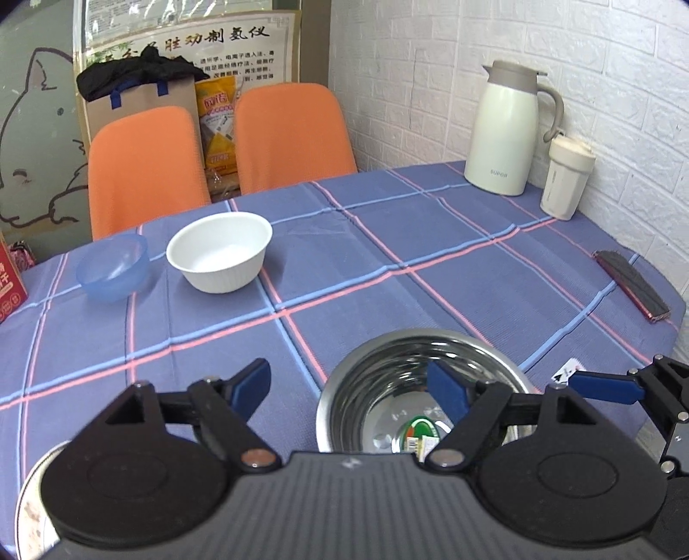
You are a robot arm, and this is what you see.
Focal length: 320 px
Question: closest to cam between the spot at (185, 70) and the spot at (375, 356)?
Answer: Should be the spot at (375, 356).

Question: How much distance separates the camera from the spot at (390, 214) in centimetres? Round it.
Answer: Close to 45 centimetres.

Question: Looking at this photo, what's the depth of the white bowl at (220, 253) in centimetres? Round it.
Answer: That's 35 centimetres.

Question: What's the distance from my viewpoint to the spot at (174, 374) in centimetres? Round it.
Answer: Approximately 23 centimetres.

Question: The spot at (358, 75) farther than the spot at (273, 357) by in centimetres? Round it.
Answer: Just about 75 centimetres.

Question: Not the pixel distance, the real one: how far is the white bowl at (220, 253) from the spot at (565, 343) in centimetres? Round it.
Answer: Around 39 centimetres.

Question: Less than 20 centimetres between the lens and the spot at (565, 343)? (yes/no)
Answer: no

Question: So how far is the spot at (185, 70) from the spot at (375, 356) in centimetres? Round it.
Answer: approx 114 centimetres

